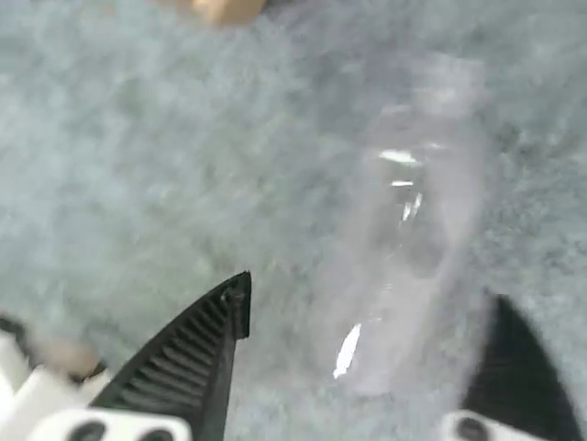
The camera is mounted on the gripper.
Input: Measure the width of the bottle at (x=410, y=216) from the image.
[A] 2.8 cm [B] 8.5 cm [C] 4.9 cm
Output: C
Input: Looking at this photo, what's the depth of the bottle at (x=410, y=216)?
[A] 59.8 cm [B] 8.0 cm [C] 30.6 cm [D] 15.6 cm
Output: D
